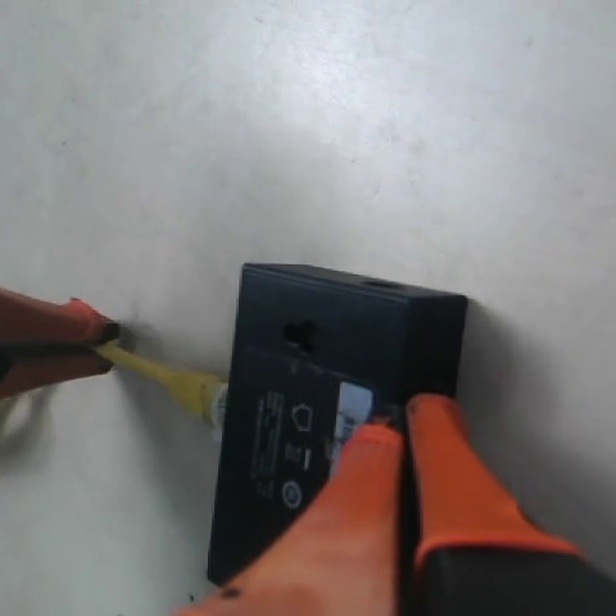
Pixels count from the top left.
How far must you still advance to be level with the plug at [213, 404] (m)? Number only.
0.053
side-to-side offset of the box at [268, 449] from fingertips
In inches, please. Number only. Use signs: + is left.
1.2
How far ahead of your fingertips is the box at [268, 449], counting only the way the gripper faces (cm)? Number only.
1.7
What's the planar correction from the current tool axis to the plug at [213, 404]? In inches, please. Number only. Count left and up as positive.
2.1, -0.8
